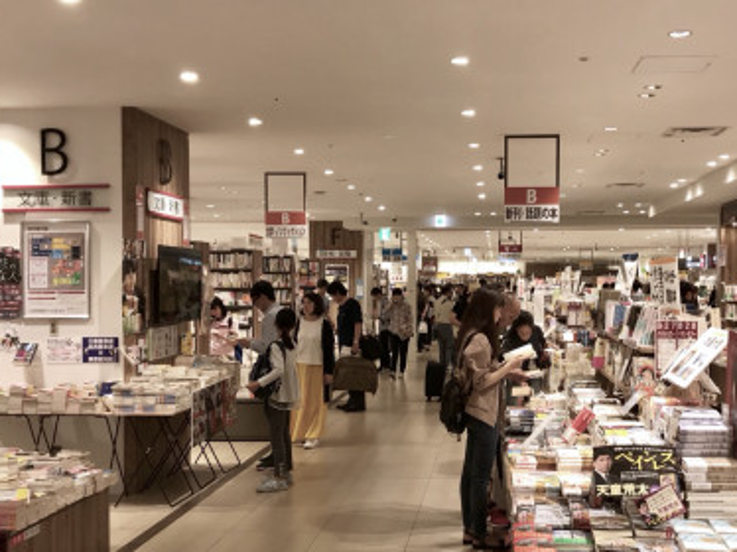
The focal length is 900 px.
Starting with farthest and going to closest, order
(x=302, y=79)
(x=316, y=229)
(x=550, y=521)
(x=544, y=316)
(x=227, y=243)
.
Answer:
(x=316, y=229) > (x=227, y=243) > (x=544, y=316) > (x=302, y=79) > (x=550, y=521)

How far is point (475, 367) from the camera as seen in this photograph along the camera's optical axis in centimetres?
545

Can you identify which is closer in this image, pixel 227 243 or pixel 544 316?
pixel 544 316

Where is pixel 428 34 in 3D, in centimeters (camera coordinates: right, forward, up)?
(39, 581, 154)

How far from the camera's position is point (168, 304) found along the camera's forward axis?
8568mm

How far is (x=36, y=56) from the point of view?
643 centimetres

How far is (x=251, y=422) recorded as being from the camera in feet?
32.5

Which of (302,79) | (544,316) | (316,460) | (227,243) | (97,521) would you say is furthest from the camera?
(227,243)

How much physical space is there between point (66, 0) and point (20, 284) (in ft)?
11.4

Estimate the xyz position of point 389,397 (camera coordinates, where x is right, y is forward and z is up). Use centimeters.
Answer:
(32, 1349, -182)

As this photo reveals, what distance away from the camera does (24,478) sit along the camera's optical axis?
5.25 meters

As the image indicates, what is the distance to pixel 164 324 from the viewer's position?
336 inches

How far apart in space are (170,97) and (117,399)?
2.59m

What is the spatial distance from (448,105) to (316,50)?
223cm

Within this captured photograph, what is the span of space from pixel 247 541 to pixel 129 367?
251 centimetres

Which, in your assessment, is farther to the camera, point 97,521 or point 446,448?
point 446,448

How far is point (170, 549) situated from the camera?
19.7 ft

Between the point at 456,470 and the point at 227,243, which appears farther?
the point at 227,243

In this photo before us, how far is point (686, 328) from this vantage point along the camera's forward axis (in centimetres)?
451

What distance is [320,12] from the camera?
539 cm

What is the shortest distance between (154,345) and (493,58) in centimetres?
416

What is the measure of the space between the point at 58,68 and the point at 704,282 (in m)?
18.9

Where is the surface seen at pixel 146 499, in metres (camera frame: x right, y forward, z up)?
(-1.78, 7.40, -1.81)
